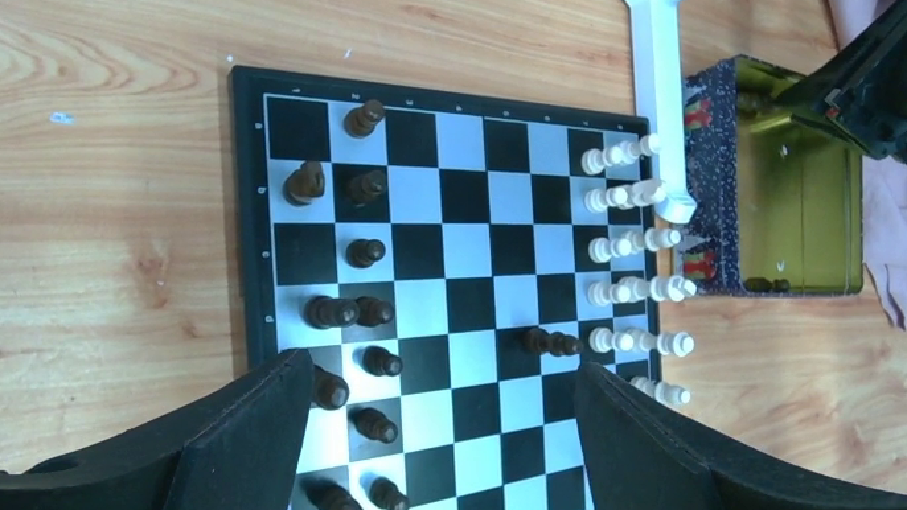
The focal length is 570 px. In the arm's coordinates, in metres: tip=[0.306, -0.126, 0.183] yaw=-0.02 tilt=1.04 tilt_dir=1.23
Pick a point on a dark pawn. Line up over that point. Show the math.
Dark pawn: at (329, 312)
Going straight down, the gripper lands at: (291, 353)
Offset right in the picture: about 0.010 m
Offset up in the picture: about 0.021 m
Picture right, in the arm's axes = (cos(yaw), sin(yaw)) = (cos(-0.02), sin(-0.02)) = (1.000, -0.020)
Picture up, in the arm's axes = (-sin(yaw), cos(yaw)) = (0.020, 1.000)
Move = offset right * picture right + offset up * picture up = 0.010 * (1.000, -0.020) + 0.021 * (0.020, 1.000) = (0.010, 0.021) m
New position = tip + move = (0.306, -0.126) + (0.010, 0.021) = (0.316, -0.105) m
Length of the move = sqrt(0.010^2 + 0.021^2) = 0.023 m
Lined up before moving (within 0.02 m)? 0.023 >= 0.02, so no
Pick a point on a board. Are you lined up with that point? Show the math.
Board: at (485, 226)
Going straight down, the gripper lands at: (291, 353)
Offset right in the picture: about 0.107 m
Offset up in the picture: about 0.076 m
Picture right, in the arm's axes = (cos(yaw), sin(yaw)) = (cos(-0.02), sin(-0.02)) = (1.000, -0.020)
Picture up, in the arm's axes = (-sin(yaw), cos(yaw)) = (0.020, 1.000)
Move = offset right * picture right + offset up * picture up = 0.107 * (1.000, -0.020) + 0.076 * (0.020, 1.000) = (0.109, 0.074) m
New position = tip + move = (0.306, -0.126) + (0.109, 0.074) = (0.415, -0.052) m
Length of the move = sqrt(0.109^2 + 0.074^2) = 0.132 m
Lined up (within 0.02 m)? 0.132 >= 0.02, so no
